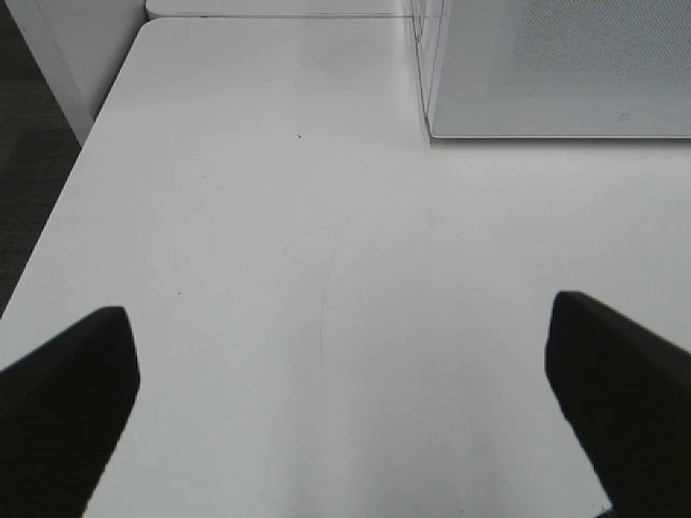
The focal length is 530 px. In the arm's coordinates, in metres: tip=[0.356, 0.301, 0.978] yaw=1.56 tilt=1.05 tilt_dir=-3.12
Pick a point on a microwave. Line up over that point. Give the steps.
Microwave: pixel (551, 65)
Spot straight below the gripper: below the image
Offset right in the image ≈ 0.173 m
Offset up in the image ≈ 0.348 m
Image right, in the arm's axes = (cos(yaw), sin(yaw)) = (cos(1.56), sin(1.56)) = (0.011, 1.000)
Image up, in the arm's axes = (-sin(yaw), cos(yaw)) = (-1.000, 0.011)
Move = offset right × image right + offset up × image up = 0.173 × (0.011, 1.000) + 0.348 × (-1.000, 0.011) = (-0.346, 0.177) m
New position = tip + move = (0.356, 0.301) + (-0.346, 0.177) = (0.010, 0.478) m
Distance to move = √((-0.346)² + 0.177²) = 0.389 m
Lined up before the move (within 0.02 m)? 0.389 ≥ 0.02, so no
